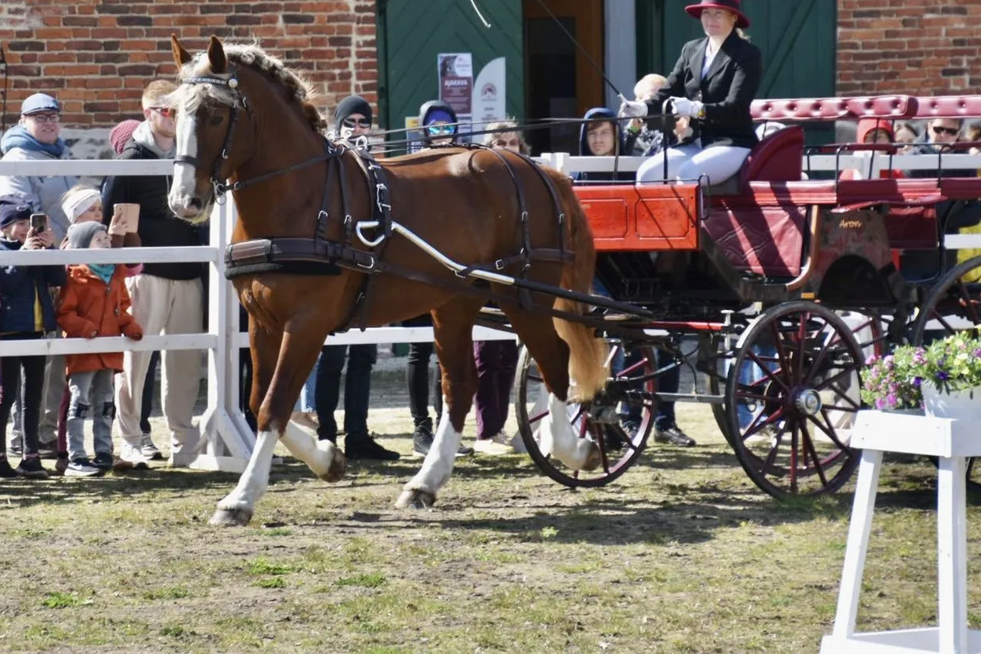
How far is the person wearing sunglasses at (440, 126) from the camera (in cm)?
2221.0
